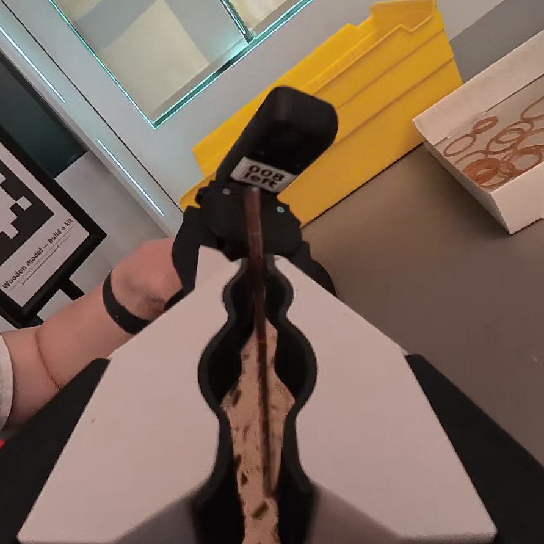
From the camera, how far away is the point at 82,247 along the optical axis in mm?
931

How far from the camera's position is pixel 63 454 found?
0.073 m

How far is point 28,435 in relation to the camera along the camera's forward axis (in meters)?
0.077

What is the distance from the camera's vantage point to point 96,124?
267.7 centimetres

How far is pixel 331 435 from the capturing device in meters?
0.078

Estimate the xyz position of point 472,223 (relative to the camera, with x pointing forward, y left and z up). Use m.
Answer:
(0.340, -0.134, 0.030)

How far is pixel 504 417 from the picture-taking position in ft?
0.710

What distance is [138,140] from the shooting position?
111.06 inches

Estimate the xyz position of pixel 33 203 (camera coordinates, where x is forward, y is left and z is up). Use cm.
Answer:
(87.7, 42.7, 11.7)

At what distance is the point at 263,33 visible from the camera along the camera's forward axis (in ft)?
8.797

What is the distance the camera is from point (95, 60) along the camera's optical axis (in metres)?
2.649
